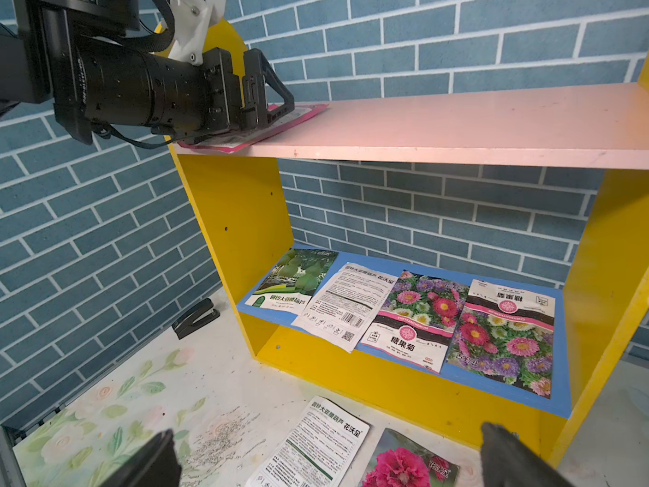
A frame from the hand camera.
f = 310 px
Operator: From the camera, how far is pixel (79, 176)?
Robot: The z-distance from the camera to pixel (79, 176) is 61.5 cm.
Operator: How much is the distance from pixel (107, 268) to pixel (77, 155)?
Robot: Straight-line distance, pixel (107, 268) to pixel (77, 155): 22.5 cm.
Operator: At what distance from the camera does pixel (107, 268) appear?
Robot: The distance from the camera to pixel (107, 268) is 68.6 cm.
